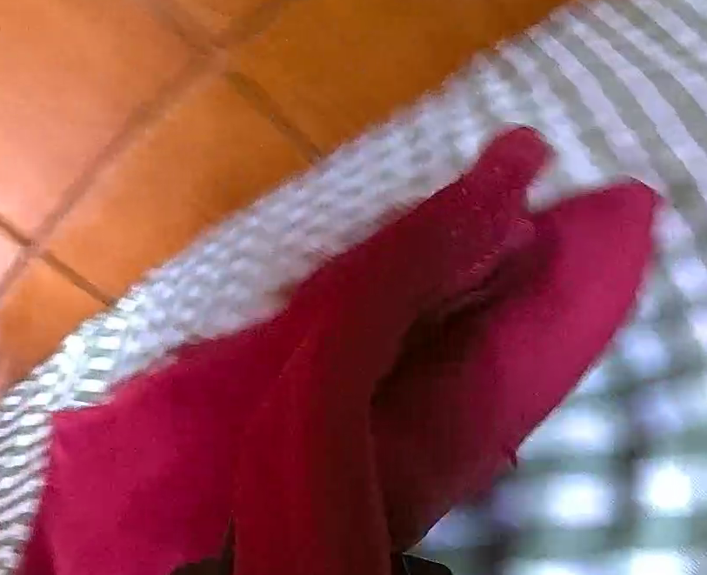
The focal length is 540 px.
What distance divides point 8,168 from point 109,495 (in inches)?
19.31

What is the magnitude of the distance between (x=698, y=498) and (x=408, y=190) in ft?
0.900

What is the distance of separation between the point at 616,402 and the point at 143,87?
1.734 feet

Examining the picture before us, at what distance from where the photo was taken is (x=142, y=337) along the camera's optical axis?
0.513 meters

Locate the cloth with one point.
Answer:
(337, 504)

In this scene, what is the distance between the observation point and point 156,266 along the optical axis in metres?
0.692

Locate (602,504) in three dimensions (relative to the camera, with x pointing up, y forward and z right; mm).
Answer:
(-69, 157, 86)

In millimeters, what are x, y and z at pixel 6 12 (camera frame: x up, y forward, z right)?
(319, 436, -352)

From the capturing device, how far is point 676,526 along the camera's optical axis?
136 millimetres

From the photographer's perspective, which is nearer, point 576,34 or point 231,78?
point 576,34

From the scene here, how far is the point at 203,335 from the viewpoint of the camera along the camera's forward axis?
0.426 meters

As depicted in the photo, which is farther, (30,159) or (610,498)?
(30,159)

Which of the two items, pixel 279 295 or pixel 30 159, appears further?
pixel 30 159

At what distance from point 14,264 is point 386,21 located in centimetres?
61.2

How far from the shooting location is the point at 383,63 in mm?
497

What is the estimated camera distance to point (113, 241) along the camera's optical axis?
0.665 meters

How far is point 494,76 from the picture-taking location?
397mm

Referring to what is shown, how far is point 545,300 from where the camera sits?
0.604ft
